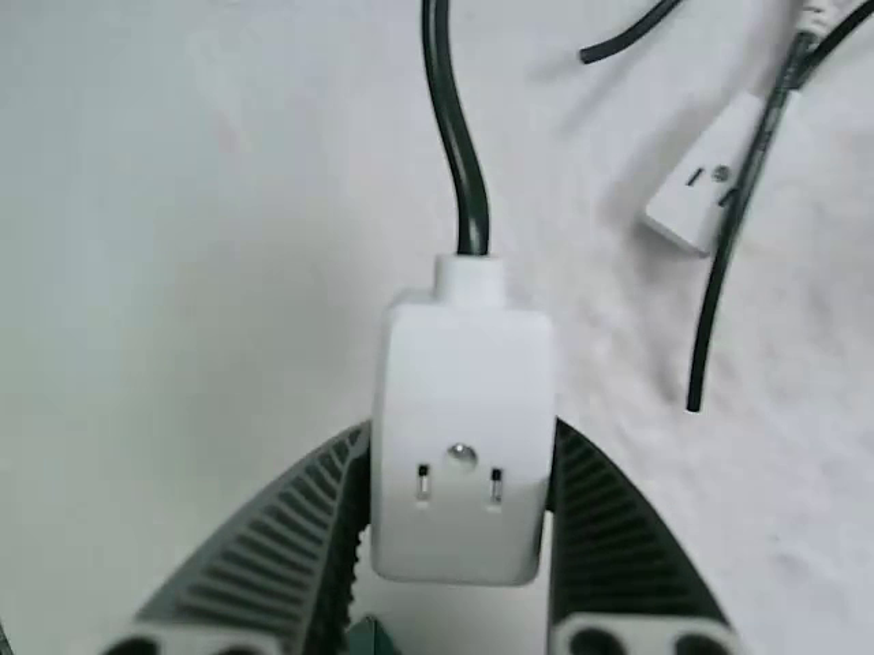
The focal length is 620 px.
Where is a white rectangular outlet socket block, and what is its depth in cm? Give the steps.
Pixel: (466, 385)
Opposite edges: (453, 584), (475, 258)
Apparent size = sqrt((475 - 453)^2 + (584 - 258)^2) = 327 px
True size: about 5.8 cm
Depth = focal length * true size / apparent size = 620 * 5.8 / 327 = 11.0 cm
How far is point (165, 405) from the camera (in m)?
0.28
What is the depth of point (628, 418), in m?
0.22
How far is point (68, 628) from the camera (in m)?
0.32
